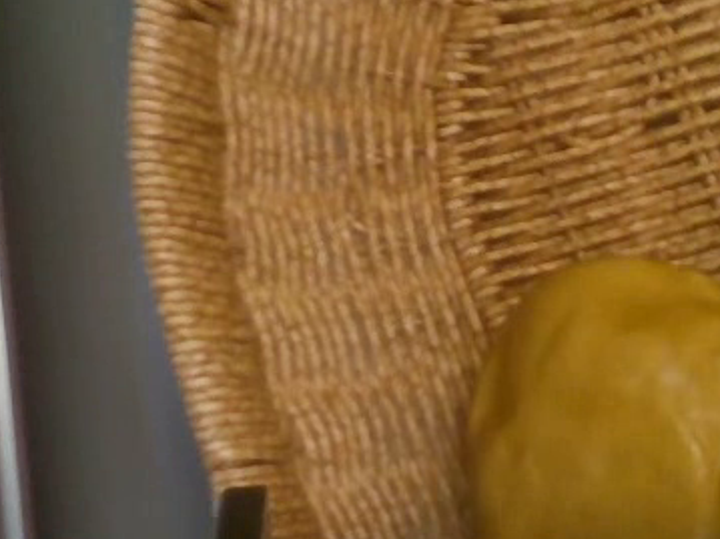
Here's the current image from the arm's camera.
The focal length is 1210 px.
Could you estimate how far the potato at (628,477) is from the camera? [cm] Return JSON. -> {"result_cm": 23.2}
how far away is the potato at (628,477) from point (3,461)
[cm] Return JSON. -> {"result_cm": 35.2}
I'm trying to figure out if point (3,461) or point (614,1) is closer to the camera. Which? Return JSON. -> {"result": "point (614,1)"}
How much is the distance from point (618,489) to point (614,1)? [cm] Return JSON. -> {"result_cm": 11.2}
What's the z-distance of point (231,299) from the camera? [cm] Return JSON. -> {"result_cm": 26.5}
Which one is closer up, point (450,139) or point (618,489)? Return JSON. -> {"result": "point (618,489)"}
Quick check: how far is point (351,415) from point (231,299)? [cm] Return JSON. -> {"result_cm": 3.8}
